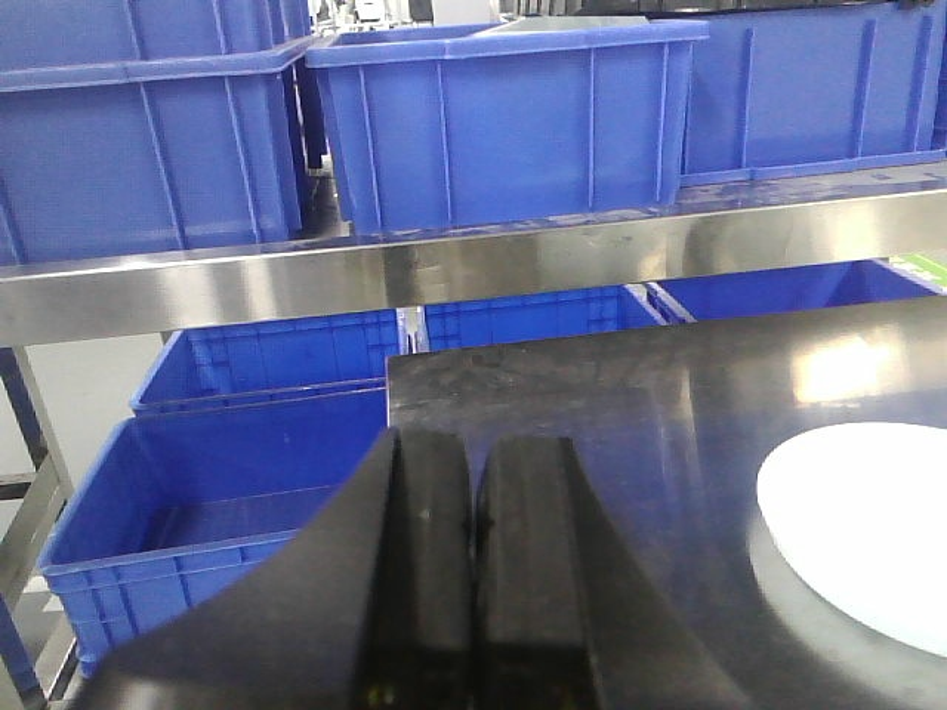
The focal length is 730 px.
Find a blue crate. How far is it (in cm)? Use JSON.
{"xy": [193, 496], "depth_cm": 122.9}
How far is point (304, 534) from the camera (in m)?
0.085
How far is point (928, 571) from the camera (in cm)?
38.0
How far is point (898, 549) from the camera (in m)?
0.395
